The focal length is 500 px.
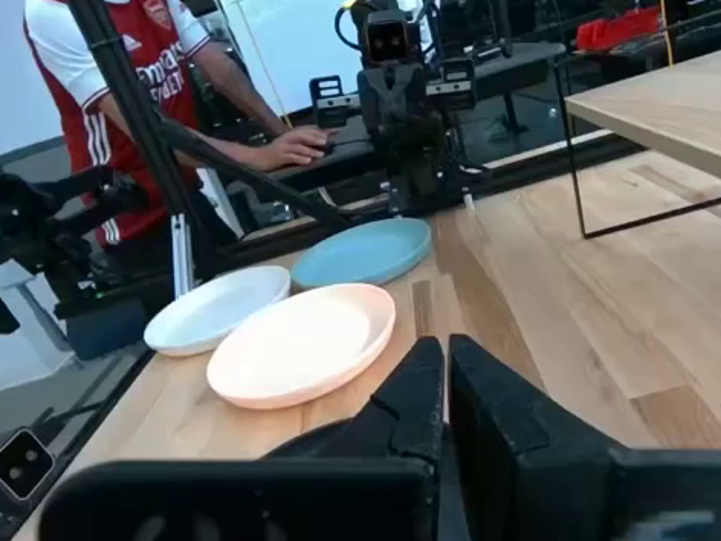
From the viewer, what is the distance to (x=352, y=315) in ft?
1.699

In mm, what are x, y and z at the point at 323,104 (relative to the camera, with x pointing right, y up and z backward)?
(-41, 189, -571)

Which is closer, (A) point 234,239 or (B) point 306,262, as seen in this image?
(B) point 306,262

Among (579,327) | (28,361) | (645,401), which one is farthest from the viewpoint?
(28,361)

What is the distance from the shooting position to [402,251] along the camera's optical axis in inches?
24.72

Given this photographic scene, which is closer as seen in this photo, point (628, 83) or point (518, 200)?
point (628, 83)

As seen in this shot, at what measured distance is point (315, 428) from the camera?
1.251 feet

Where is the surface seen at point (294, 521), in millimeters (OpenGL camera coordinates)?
(-5, -18, -36)

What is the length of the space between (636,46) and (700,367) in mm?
2520

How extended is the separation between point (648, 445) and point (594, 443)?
0.850ft

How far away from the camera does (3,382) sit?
2.878 m

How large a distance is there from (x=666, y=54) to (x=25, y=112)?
3.105 m

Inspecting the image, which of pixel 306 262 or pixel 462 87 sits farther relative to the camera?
pixel 306 262

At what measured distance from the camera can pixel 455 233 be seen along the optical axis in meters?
0.645

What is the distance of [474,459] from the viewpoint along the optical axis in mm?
76

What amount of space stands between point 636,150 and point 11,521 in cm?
83.0

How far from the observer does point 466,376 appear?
8.1 centimetres

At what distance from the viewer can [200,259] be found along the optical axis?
809 millimetres

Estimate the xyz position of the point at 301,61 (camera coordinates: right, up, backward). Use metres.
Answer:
(-0.369, 1.334, -3.196)

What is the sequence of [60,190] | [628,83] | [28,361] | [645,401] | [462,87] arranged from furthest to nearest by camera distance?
1. [28,361]
2. [60,190]
3. [462,87]
4. [628,83]
5. [645,401]

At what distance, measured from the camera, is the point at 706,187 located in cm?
52.2

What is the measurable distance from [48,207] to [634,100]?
805mm

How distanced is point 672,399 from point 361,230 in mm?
488
